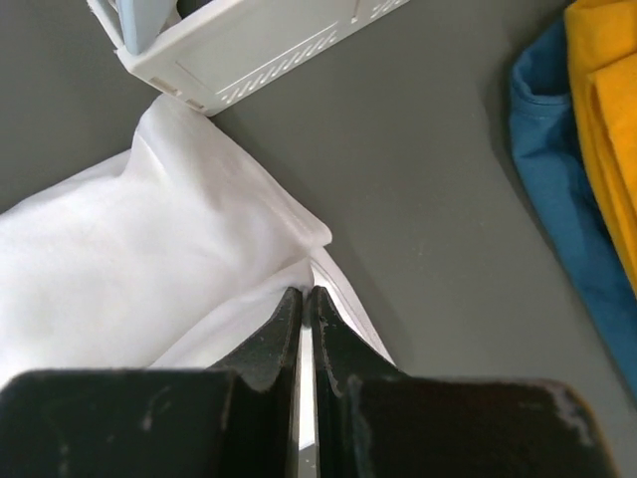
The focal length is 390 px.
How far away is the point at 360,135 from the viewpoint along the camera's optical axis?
0.655 feet

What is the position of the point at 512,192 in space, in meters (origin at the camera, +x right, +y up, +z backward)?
(0.103, 0.026, -0.206)

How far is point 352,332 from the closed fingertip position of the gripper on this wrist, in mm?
51

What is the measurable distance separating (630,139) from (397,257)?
11.2cm

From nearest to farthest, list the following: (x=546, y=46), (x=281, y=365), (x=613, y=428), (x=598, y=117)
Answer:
(x=281, y=365)
(x=598, y=117)
(x=546, y=46)
(x=613, y=428)

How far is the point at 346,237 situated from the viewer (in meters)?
0.208

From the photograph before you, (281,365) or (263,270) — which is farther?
(263,270)

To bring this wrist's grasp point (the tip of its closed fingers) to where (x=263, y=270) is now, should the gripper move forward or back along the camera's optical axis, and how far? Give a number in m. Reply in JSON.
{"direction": "forward", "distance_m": 0.051}

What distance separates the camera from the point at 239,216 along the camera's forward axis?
192 millimetres

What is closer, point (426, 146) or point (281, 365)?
point (281, 365)

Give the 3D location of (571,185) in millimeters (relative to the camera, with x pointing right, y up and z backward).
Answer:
(123, 28, -188)

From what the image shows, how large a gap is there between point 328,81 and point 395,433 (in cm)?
19.0

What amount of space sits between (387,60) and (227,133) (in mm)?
89

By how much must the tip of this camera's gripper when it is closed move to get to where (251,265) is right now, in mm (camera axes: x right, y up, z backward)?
(-31, 8, -51)

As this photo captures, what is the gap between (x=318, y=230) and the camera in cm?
20.0

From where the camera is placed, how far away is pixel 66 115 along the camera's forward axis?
0.640 feet

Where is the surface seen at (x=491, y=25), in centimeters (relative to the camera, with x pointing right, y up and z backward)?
(8.6, 10.8, -19.2)

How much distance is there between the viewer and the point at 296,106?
0.197 meters

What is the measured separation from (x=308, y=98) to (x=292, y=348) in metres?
0.143

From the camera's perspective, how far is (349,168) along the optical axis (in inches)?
7.97

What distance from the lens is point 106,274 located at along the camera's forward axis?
208 millimetres

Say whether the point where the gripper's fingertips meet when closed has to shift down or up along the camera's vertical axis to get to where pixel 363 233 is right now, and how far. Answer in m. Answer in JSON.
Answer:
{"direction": "up", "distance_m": 0.025}

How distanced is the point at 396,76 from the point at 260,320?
14.2 centimetres

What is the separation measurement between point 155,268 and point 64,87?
10.1 centimetres

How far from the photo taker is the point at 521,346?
8.68 inches

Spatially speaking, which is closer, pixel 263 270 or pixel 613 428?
pixel 263 270

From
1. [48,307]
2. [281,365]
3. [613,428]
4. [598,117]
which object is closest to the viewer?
[281,365]
